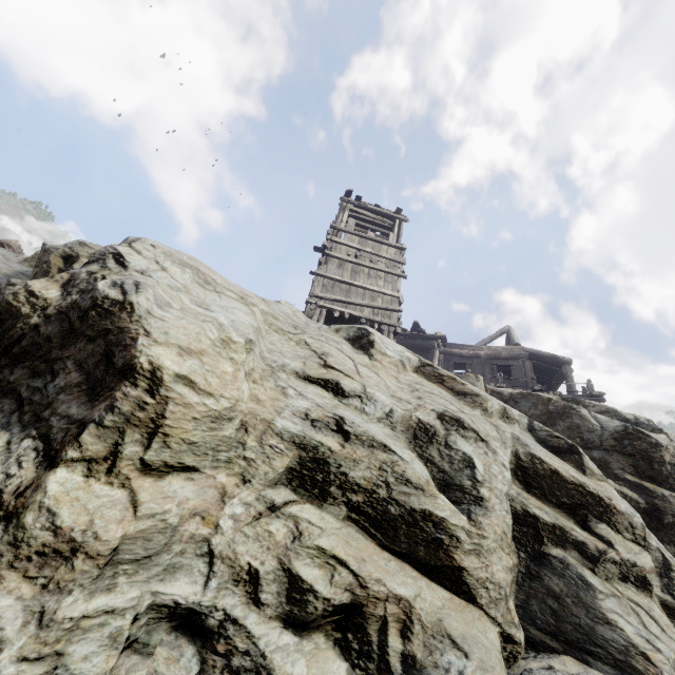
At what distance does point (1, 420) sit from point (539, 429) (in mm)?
5966

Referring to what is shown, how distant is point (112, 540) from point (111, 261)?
87.2 inches

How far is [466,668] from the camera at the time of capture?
225 centimetres

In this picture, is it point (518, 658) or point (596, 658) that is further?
point (596, 658)

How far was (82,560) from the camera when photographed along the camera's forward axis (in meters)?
1.67

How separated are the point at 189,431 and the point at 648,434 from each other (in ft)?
25.7

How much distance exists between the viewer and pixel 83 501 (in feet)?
6.01

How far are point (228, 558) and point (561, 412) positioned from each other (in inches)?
275

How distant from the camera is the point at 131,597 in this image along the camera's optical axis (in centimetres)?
184

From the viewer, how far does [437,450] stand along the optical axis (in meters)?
3.53

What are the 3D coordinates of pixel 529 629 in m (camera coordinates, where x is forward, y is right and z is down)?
(3.51, 2.00, 3.04)

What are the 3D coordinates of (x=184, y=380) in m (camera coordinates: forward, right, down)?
(2.16, -0.98, 0.27)

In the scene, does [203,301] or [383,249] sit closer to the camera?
[203,301]

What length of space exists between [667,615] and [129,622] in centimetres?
588

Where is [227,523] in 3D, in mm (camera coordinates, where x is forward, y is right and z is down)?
(2352, -768, 1297)

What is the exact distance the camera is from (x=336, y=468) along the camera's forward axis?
2.87 metres

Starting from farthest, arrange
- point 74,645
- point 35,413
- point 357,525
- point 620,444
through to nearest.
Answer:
point 620,444 > point 357,525 > point 35,413 > point 74,645

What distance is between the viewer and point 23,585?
1.60 meters

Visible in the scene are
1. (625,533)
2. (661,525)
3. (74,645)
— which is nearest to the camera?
(74,645)

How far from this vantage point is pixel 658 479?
603cm

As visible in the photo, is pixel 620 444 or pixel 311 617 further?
pixel 620 444

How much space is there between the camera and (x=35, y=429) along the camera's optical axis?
210 centimetres

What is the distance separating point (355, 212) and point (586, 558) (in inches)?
595
